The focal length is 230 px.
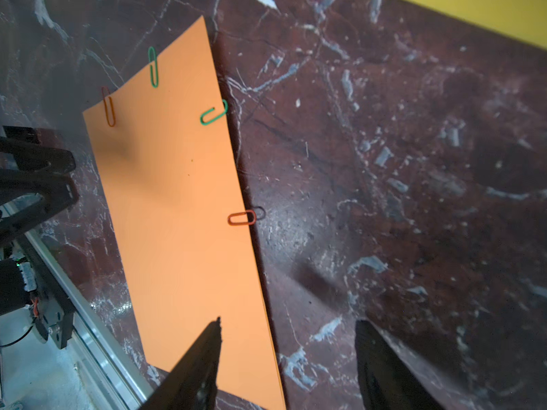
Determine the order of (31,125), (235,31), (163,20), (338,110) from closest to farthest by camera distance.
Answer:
(338,110), (235,31), (163,20), (31,125)

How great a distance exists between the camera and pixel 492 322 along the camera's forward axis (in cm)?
7.9

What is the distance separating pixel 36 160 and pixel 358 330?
25.1 centimetres

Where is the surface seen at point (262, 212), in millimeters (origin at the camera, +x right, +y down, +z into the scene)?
(-6, 4, 126)

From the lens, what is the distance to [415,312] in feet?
0.30

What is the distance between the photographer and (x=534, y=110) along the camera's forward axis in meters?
0.07

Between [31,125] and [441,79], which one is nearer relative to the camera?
[441,79]

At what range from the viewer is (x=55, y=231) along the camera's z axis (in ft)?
0.94

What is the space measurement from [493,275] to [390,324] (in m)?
0.04

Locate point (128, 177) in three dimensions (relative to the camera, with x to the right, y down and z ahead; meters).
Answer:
(-0.111, -0.020, 0.185)

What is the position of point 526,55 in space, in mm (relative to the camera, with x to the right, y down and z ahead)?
(77, -42, 65)

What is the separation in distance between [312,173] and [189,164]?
0.08 m

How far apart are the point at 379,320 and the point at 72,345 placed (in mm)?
375

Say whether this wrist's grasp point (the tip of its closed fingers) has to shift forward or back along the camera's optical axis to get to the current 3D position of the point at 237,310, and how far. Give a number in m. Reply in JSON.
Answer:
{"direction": "forward", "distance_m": 0.050}

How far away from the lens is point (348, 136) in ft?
0.31

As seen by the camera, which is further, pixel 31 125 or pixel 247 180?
pixel 31 125

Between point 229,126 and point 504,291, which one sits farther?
point 229,126

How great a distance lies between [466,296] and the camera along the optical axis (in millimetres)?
82

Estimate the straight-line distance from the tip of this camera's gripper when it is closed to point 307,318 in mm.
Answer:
29

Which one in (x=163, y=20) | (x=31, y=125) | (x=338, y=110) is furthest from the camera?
(x=31, y=125)

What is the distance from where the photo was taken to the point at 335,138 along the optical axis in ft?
0.32

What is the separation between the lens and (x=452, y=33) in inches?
2.86

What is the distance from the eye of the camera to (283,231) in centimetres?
12.1

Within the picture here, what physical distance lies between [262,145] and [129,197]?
0.13 meters

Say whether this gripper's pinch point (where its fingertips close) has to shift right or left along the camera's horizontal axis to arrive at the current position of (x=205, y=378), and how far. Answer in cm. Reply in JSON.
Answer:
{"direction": "left", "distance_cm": 2.9}

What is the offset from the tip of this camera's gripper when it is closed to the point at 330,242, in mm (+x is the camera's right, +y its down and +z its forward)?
(20, -33, 12)

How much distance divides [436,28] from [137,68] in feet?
0.57
